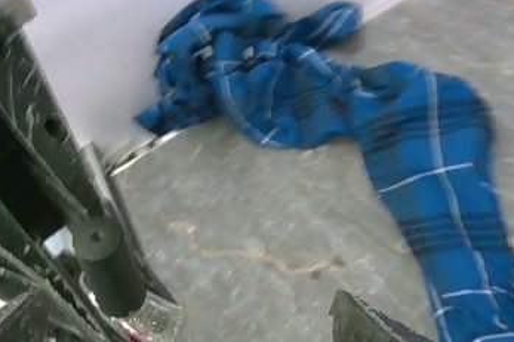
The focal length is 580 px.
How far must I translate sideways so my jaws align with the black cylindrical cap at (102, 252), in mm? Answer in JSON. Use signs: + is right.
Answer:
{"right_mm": -24}
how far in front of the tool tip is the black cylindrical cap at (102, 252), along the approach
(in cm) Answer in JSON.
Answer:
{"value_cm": 1.6}
